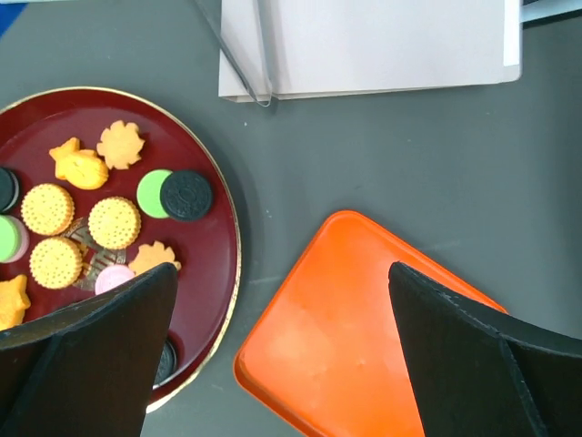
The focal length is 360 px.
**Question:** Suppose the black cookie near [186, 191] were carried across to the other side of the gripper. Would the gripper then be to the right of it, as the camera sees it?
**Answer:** No.

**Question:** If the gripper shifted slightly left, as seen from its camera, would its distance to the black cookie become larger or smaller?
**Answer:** Smaller.

